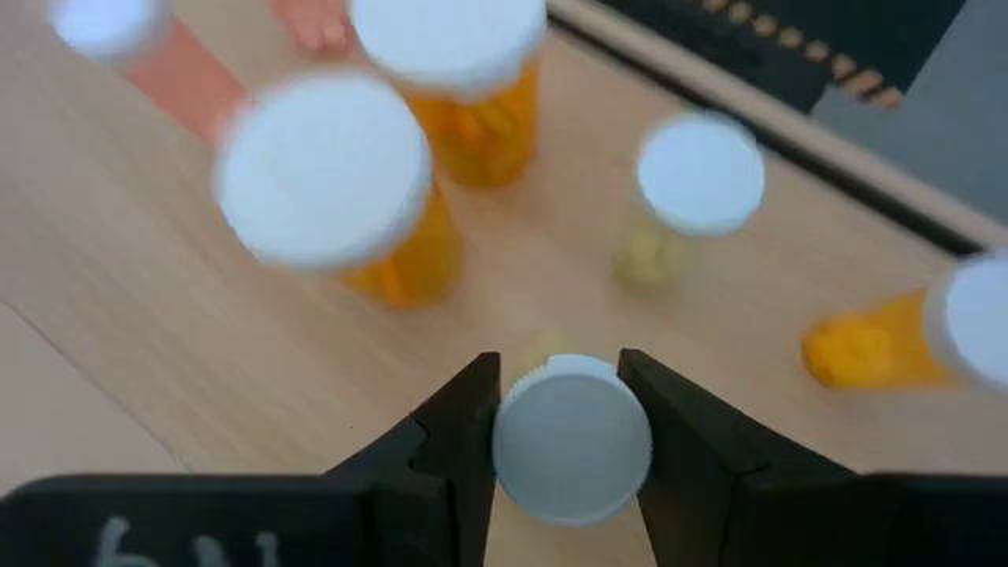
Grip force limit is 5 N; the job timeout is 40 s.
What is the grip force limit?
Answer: 5 N
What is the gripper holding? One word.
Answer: Bottle
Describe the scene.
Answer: A dark gripper is seen from above over a light wooden surface, with a white-capped item between its fingers. Several other white-capped bottles stand or lie around it, some orange and one pale. A black and grey area is visible at the top right, and the image is somewhat blurry.
